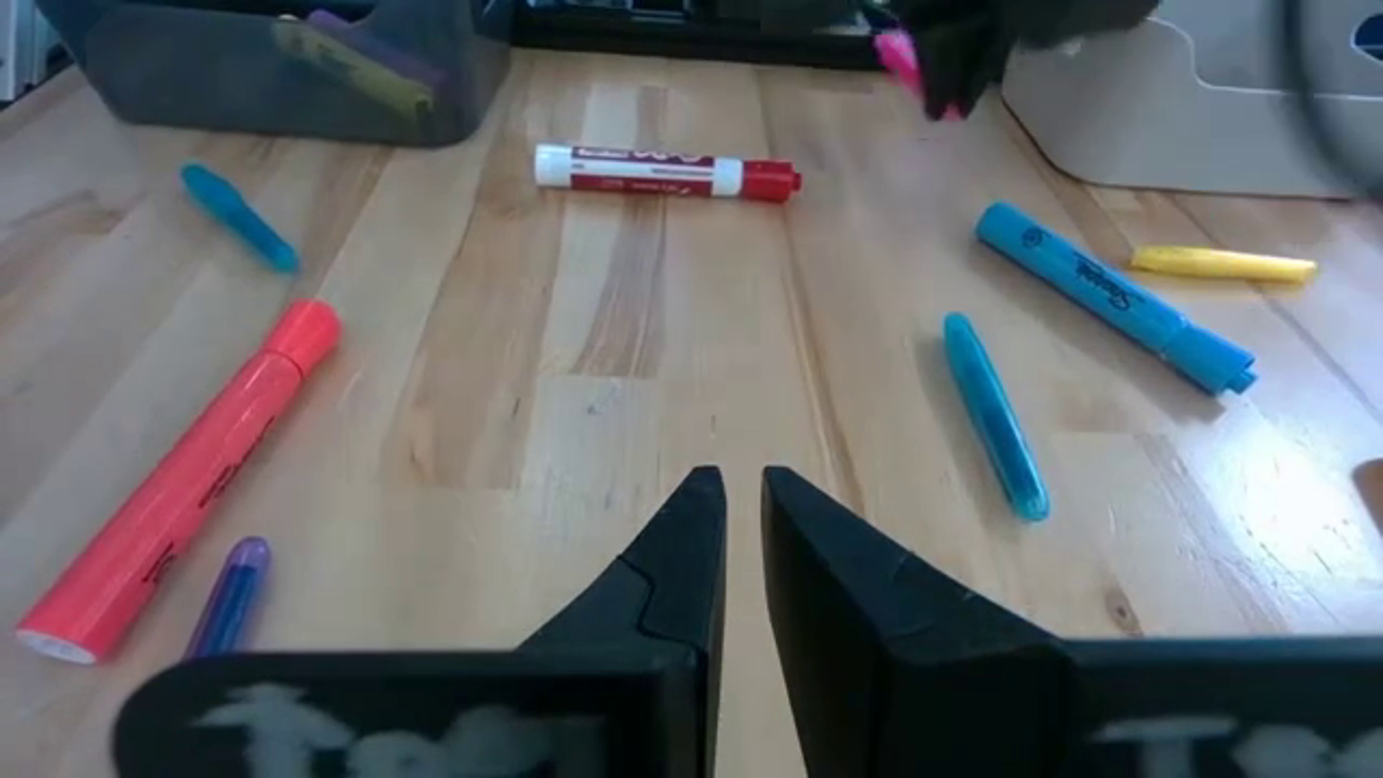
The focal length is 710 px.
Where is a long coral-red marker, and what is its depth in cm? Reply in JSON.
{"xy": [74, 627], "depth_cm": 15.9}
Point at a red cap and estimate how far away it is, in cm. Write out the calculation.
Location: (770, 184)
Opposite edges: (744, 177), (800, 184)
Span in the image = √((800 - 744)² + (184 - 177)²) = 56 px
Physical span ≈ 2.6 cm
Depth = focal length × physical span / span in the image = 710 × 2.6 / 56 = 33.0 cm
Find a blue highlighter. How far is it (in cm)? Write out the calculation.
Location: (1193, 349)
Opposite edges: (982, 220), (1250, 386)
Span in the image = √((1250 - 982)² + (386 - 220)²) = 315 px
Physical span ≈ 11.9 cm
Depth = focal length × physical span / span in the image = 710 × 11.9 / 315 = 26.8 cm
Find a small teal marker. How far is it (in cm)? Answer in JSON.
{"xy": [973, 368], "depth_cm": 24.9}
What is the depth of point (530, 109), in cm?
38.0
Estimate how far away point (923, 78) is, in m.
0.291
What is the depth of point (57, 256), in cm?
26.5
